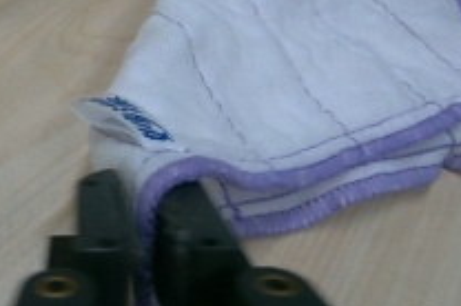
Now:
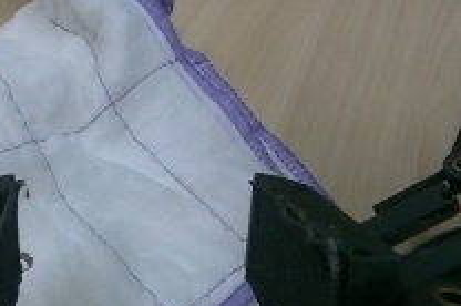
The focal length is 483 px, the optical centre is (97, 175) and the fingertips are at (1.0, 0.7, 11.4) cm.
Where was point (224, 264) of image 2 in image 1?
[460, 86]
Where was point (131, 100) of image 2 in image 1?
out of view
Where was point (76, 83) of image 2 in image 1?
out of view
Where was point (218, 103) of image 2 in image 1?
out of view
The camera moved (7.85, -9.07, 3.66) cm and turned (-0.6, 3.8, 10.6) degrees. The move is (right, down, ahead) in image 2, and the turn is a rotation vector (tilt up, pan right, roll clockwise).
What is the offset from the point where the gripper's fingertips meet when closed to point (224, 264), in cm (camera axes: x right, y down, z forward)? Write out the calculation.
Match in image 1: (460, 86)
Lens distortion: small
With the camera's turn undone = (460, 86) rotated by (0.6, -3.8, -10.6) degrees = (392, 25)
Disparity in y = 25 − 264 = -239 px
Pixels from centre = 25 − 175 = -150 px
Depth = (focal length × move down − pixels from centre × move ahead) ÷ disparity = (483 × (-9.07) − (-150) × 3.66) ÷ (-239) = (-4380.81 − (-549)) ÷ (-239) = -3831.81 ÷ (-239) = 16.0 cm
Right of the camera = (x − centre x) × depth ÷ focal length = (224 − 97) × 16.0 ÷ 483 = 4.2 cm
Down from the camera = (y − centre y) × depth ÷ focal length = (264 − 175) × 16.0 ÷ 483 = 2.9 cm
Offset = (right, down, depth) − fingertips = (4.2, 2.9, 16.0) − (1.0, 0.7, 11.4) = (3.2, 2.2, 4.6) cm
Between the fingers? no
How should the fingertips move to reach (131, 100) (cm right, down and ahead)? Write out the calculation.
Match in image 1: out of view, so can't triangulate
Estimated depth ≈ 19.7 cm
Right of the camera = (x − centre x) × depth ÷ focal length = (131 − 97) × 19.7 ÷ 483 = 1.4 cm
Down from the camera = (y − centre y) × depth ÷ focal length = (100 − 175) × 19.7 ÷ 483 = -3.1 cm
Offset = (right, down, depth) − fingertips = (1.4, -3.1, 19.7) − (1.0, 0.7, 11.4) = (0.4, -3.8, 8.3) cm
Between the fingers? no
